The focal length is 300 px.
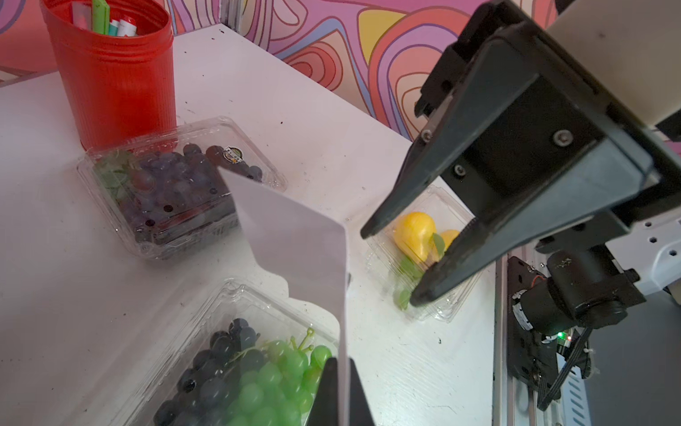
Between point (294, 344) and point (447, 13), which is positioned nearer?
point (294, 344)

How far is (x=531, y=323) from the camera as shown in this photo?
422mm

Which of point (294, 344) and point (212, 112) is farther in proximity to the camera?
point (212, 112)

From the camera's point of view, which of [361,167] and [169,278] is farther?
[361,167]

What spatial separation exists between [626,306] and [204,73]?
0.68 m

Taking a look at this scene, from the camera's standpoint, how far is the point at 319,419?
0.07 metres

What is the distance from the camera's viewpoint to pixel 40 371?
0.770 ft

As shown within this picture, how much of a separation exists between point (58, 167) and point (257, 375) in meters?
0.32

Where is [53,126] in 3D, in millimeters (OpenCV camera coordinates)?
(-355, -100, 365)

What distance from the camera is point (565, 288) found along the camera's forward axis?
0.37 meters

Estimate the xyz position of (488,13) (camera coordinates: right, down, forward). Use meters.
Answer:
(0.065, -0.082, 0.130)

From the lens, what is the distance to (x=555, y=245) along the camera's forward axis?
14.2cm

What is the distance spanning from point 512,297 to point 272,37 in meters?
0.70

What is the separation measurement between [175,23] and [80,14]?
33.6cm

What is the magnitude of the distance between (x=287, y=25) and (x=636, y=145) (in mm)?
717

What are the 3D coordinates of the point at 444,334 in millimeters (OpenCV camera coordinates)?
(132, 144, 386)

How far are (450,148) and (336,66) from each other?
64.5cm

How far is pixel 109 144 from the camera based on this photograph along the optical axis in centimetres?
34.4

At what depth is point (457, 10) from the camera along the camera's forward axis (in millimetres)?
534

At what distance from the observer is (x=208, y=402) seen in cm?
22.0

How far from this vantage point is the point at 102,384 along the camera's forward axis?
24.3 centimetres

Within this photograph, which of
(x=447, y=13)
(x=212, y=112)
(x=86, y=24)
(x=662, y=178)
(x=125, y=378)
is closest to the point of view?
(x=662, y=178)

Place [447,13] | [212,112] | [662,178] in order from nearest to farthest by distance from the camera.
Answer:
[662,178], [212,112], [447,13]
